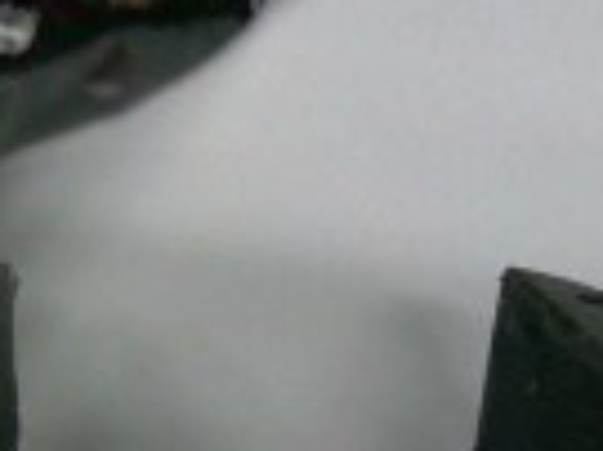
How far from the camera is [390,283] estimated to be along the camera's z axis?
12.9 centimetres

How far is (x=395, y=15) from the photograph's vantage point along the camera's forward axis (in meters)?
0.155

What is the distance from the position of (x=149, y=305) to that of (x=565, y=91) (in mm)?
71

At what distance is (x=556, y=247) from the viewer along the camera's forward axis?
0.446 ft

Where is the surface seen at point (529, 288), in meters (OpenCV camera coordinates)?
(0.020, 0.006, 0.093)

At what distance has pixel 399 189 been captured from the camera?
0.450 feet

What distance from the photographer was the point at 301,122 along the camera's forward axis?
141 mm

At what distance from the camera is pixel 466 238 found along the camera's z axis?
13.5cm

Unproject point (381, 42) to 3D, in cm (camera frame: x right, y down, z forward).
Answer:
(1.1, -2.7, 15.2)

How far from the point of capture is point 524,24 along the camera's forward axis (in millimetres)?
157

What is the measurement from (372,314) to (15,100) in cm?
5.2

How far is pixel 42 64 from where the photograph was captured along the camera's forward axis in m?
0.116

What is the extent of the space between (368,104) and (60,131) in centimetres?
4.4

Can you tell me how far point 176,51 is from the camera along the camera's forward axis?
0.450 ft

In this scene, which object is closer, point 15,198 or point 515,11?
point 15,198

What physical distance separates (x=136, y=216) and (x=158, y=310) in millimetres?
14

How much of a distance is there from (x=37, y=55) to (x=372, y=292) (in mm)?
52

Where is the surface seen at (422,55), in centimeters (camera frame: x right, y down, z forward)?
(1.7, -2.5, 15.1)
